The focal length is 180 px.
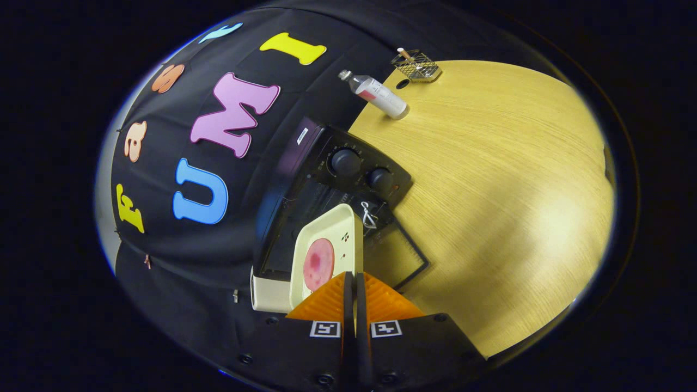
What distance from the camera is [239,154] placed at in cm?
58.2

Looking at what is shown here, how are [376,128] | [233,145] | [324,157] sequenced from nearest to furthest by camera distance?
[324,157] → [376,128] → [233,145]

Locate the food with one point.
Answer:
(319,263)

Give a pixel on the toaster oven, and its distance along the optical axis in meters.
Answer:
(326, 185), 0.227 meters

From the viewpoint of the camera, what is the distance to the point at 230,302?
2.083 ft

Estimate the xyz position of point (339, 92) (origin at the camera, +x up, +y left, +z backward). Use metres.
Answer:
(0.521, 0.059, -0.597)

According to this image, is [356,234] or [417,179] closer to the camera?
[356,234]

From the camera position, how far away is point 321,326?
0.205 feet

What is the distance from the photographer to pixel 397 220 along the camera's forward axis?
0.290 metres

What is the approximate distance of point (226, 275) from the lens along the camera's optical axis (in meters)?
0.749

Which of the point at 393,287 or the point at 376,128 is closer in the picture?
the point at 393,287

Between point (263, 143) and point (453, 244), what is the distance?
711mm

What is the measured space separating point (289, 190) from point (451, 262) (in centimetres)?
24.4

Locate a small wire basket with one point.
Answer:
(417, 65)

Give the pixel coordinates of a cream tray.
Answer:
[335, 233]

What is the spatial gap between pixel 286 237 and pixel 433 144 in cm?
31.5

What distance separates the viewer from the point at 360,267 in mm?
148

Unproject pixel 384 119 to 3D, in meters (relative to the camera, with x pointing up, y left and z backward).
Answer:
(0.270, -0.085, -0.447)

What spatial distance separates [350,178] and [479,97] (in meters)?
0.314

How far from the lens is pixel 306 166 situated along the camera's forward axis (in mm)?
202

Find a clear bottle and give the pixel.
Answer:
(375,93)

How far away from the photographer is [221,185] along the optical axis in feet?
1.982
